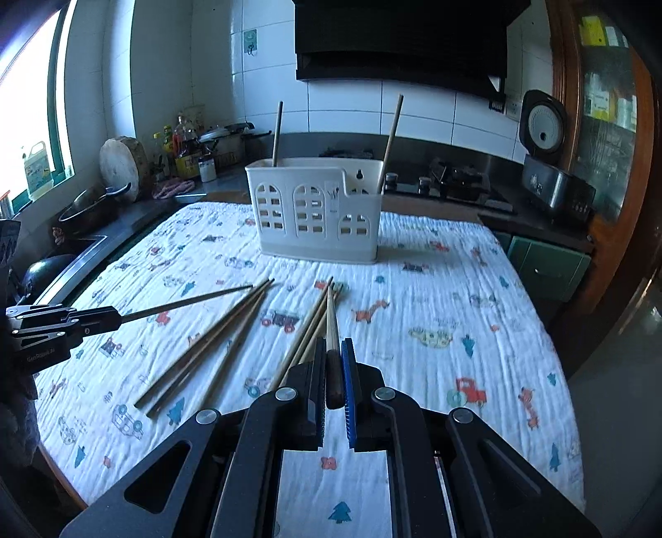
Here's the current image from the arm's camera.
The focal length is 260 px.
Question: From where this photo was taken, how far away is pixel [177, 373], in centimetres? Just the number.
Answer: 22.9

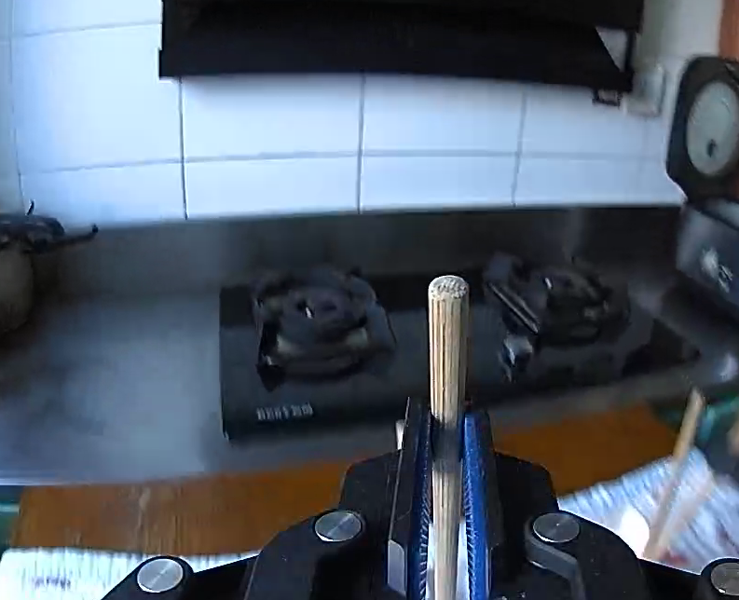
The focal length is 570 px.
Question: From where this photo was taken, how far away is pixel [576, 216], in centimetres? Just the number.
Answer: 119.2

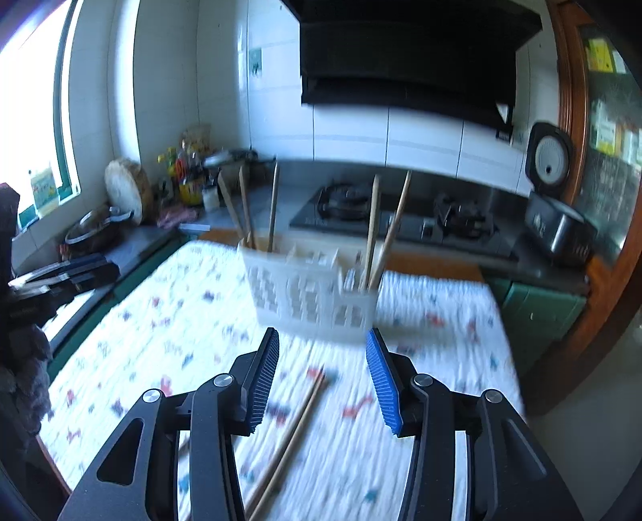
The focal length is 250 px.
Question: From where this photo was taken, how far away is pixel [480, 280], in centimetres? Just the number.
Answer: 50.0

